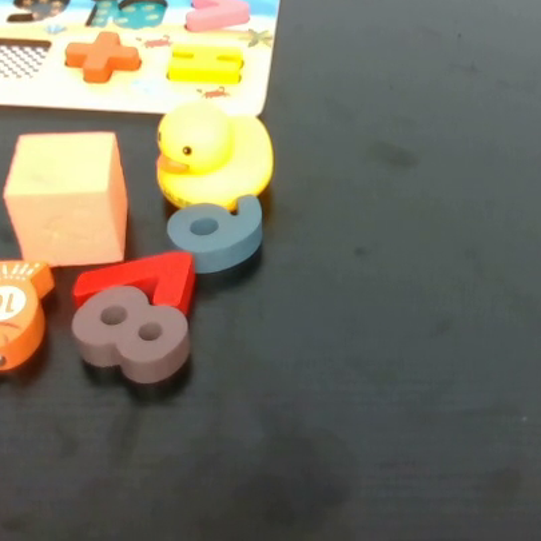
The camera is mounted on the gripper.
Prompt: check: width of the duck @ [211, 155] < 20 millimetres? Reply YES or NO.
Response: NO

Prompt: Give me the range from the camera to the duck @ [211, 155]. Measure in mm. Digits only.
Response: 284

